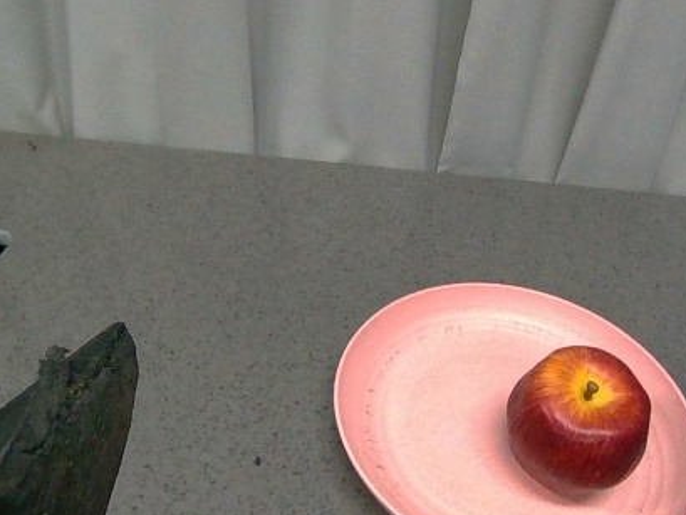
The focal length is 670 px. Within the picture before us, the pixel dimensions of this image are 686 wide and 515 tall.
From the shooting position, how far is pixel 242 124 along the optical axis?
2.372 feet

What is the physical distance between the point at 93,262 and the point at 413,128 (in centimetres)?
34.4

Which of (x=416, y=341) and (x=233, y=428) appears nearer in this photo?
(x=233, y=428)

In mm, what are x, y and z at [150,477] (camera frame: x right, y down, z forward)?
(-115, 131, 406)

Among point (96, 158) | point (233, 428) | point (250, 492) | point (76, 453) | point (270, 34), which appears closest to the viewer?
point (76, 453)

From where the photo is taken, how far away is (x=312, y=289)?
1.824ft

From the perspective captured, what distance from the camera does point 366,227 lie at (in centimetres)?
63.4

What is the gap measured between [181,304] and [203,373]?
0.079 metres

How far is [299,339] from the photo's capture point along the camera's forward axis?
1.662 ft

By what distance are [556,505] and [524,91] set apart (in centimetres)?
41.0

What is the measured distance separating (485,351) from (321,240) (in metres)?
0.190

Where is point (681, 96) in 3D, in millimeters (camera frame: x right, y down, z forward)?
(336, -160, 652)

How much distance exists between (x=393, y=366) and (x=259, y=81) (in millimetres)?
368

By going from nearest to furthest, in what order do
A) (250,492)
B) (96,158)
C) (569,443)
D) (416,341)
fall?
(569,443), (250,492), (416,341), (96,158)

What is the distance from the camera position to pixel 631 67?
624mm

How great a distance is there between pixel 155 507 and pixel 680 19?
0.583 metres

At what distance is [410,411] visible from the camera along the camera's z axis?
450 millimetres

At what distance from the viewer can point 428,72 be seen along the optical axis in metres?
0.661

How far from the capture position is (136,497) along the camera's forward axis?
1.293 ft

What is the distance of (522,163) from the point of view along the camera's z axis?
71.3cm

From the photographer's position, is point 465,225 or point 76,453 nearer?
point 76,453

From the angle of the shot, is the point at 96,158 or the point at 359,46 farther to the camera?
the point at 96,158

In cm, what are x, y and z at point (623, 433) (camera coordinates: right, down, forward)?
(15.0, 9.4, 36.2)
